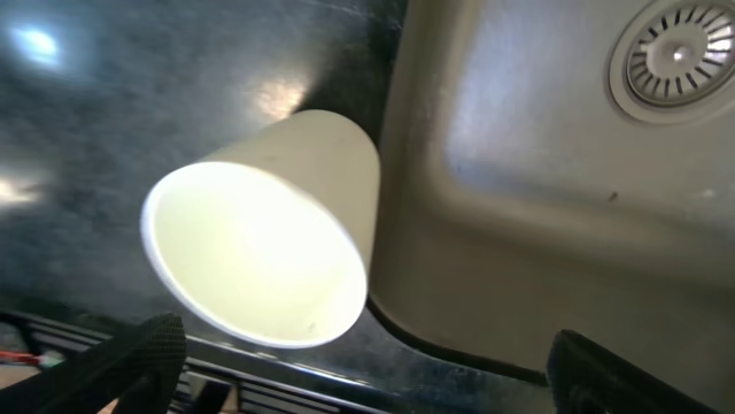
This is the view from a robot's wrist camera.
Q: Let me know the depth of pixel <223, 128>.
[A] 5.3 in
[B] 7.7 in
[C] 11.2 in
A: [B]
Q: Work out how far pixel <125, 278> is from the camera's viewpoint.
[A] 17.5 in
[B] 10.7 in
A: [B]
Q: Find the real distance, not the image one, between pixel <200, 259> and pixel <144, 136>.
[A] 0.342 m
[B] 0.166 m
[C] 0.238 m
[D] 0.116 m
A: [D]
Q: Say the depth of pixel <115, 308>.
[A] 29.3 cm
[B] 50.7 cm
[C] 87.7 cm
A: [A]
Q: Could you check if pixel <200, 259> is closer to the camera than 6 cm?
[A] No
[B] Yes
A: [A]
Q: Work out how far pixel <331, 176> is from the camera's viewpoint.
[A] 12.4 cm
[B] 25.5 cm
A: [A]
